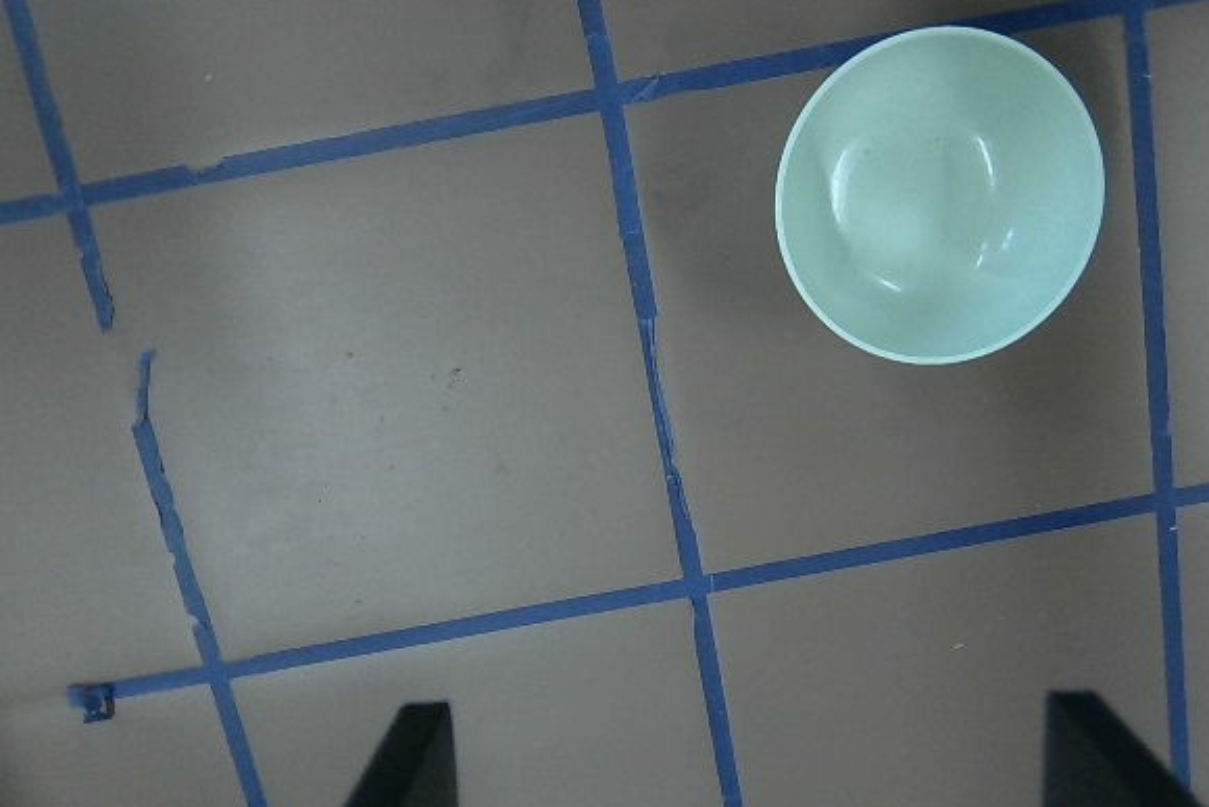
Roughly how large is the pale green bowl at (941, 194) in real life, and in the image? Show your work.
Actual size ≈ 13.6 cm
Edges: (939, 28), (939, 363)
Size in pixels = 363 − 28 = 335 px
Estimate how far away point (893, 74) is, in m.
0.411
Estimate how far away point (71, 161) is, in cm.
43.3
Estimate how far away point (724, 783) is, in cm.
51.5
